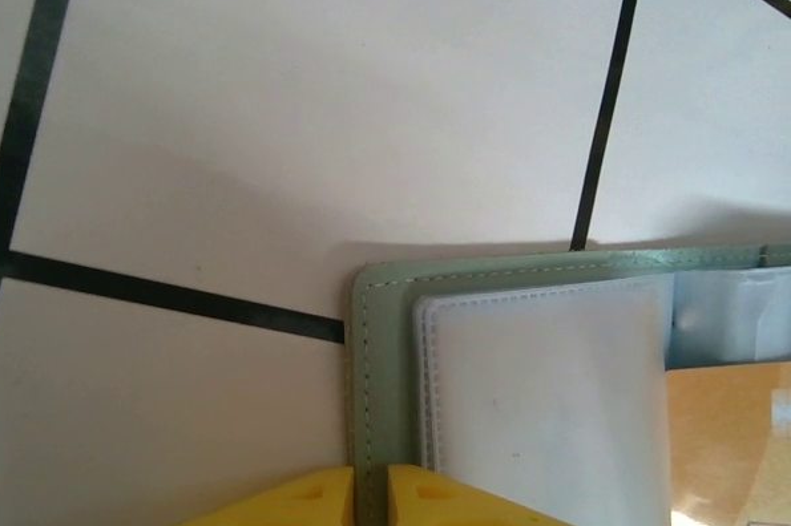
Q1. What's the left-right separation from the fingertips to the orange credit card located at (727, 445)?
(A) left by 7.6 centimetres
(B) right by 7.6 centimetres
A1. B

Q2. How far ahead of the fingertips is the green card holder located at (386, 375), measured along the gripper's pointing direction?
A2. 0.7 centimetres.

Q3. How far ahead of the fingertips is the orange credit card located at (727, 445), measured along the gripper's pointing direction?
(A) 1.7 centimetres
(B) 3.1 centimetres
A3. A

